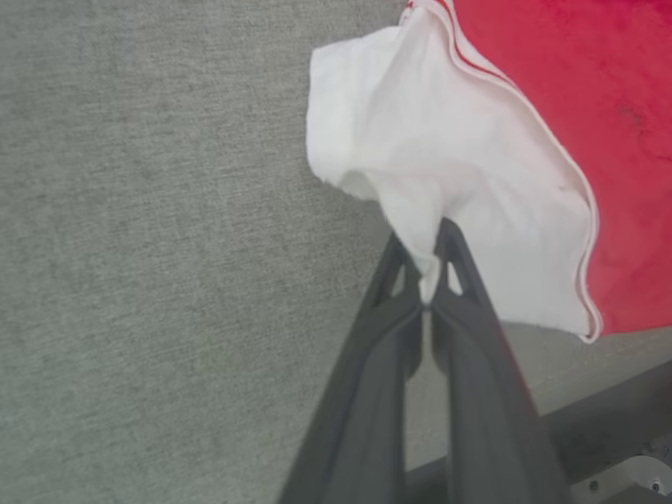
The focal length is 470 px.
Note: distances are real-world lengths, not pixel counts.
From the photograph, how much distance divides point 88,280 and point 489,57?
166mm

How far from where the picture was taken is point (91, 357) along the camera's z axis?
17.4 centimetres

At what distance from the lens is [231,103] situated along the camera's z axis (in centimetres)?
17.8

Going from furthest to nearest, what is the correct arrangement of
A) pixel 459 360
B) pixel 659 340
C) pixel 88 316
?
pixel 659 340, pixel 88 316, pixel 459 360

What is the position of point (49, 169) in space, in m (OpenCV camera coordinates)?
(-0.092, -0.028, 0.173)

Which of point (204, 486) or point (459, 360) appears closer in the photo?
point (459, 360)

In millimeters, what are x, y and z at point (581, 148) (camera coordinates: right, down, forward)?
(104, -44, 182)

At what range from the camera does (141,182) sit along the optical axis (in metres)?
0.175

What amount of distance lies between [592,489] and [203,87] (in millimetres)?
416

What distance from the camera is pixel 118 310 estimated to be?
175 millimetres

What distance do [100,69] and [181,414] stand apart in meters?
0.121

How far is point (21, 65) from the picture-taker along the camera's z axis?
0.174 meters

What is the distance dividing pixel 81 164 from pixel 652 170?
0.734ft

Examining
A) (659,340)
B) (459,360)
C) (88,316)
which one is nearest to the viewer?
(459,360)

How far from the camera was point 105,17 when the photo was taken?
177mm

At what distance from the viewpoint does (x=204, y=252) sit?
0.580ft

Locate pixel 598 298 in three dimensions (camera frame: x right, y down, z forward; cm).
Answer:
(10.8, 2.0, 18.0)

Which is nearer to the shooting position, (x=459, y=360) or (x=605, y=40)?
(x=459, y=360)

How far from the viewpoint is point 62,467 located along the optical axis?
17.4cm

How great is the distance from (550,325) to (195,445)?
5.26 inches

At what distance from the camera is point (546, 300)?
171 millimetres
